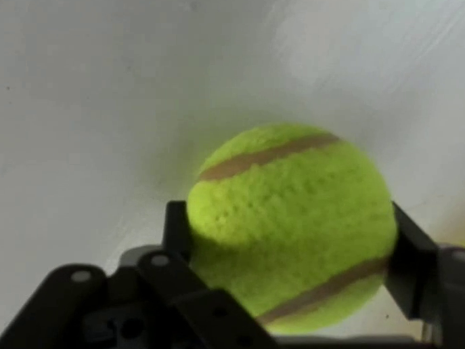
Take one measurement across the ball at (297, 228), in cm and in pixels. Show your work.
Real size ≈ 6.2 cm
Endpoints: (207, 158), (378, 290)
Size in the image = √((378 − 207)² + (290 − 158)²) = 216 px
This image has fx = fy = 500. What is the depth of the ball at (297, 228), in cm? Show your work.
Distance from the camera = focal length × real size / size in the image = 500 × 6.2 / 216 = 14.4 cm
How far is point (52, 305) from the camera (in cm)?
10.4
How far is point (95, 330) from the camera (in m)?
0.110
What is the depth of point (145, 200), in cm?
18.9
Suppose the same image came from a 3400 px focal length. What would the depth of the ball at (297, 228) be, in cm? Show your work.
Distance from the camera = focal length × real size / size in the image = 3400 × 6.2 / 216 = 97.6 cm
